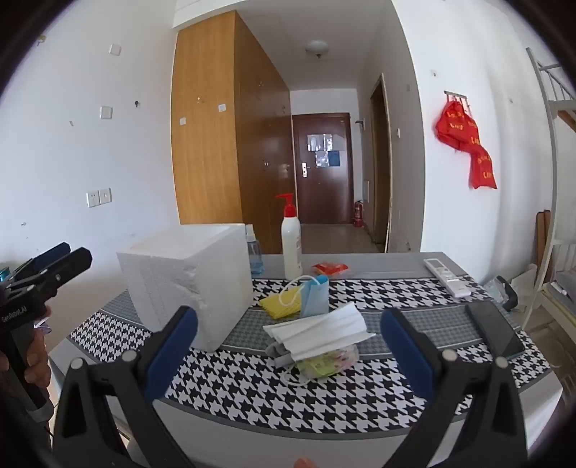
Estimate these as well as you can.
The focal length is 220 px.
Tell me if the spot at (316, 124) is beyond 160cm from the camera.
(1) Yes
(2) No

1

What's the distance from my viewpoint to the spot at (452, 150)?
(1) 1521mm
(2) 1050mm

2

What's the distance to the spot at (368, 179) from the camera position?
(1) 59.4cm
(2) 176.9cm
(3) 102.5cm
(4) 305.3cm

4

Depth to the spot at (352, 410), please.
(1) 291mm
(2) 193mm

2

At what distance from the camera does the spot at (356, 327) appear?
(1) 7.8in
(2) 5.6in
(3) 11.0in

3

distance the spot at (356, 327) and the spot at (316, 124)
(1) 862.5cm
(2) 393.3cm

2

